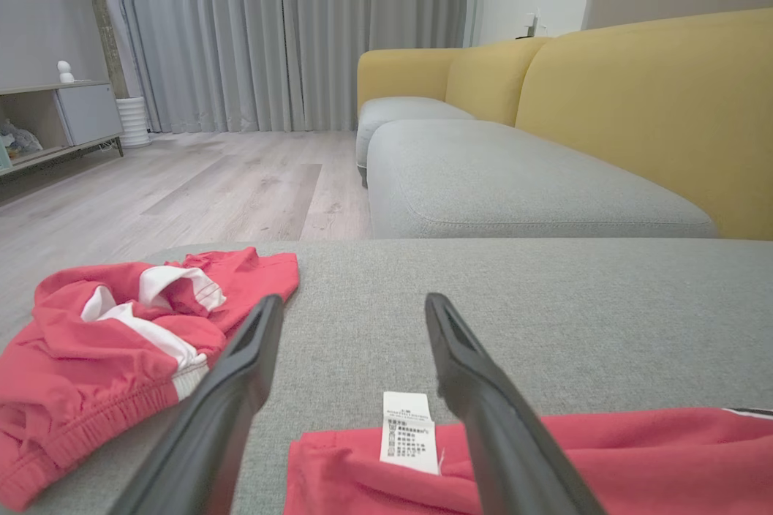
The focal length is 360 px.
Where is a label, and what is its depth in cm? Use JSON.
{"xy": [410, 432], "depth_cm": 17.8}
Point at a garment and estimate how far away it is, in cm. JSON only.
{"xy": [618, 468], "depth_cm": 15.1}
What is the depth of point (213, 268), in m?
0.34
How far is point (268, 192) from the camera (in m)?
1.79
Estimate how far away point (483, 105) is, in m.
1.81
